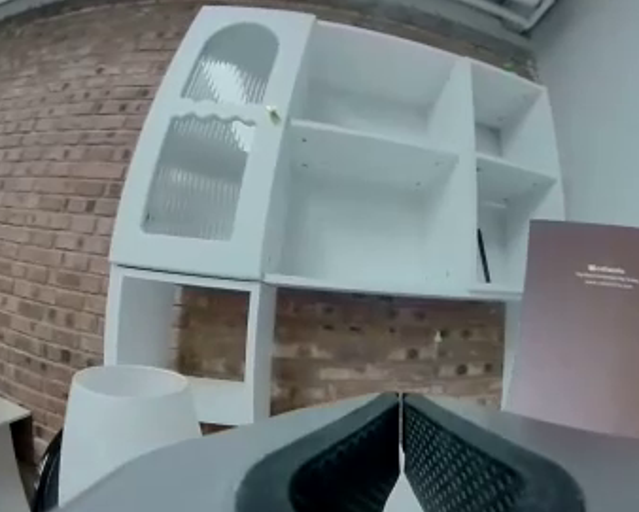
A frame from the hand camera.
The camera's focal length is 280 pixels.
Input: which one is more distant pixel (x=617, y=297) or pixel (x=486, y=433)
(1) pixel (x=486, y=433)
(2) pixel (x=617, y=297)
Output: (2)
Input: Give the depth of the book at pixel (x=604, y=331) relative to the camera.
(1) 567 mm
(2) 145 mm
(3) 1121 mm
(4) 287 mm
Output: (2)
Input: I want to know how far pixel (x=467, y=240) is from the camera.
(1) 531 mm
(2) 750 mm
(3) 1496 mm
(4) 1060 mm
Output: (1)
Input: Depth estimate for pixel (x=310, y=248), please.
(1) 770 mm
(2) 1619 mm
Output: (1)
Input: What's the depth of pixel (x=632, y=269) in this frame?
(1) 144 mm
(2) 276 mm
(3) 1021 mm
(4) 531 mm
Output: (1)
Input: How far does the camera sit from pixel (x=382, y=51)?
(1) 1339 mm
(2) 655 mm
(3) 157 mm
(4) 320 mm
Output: (2)
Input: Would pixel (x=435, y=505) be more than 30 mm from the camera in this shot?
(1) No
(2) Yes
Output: (2)
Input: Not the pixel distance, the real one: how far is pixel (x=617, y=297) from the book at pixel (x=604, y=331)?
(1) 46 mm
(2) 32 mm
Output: (2)
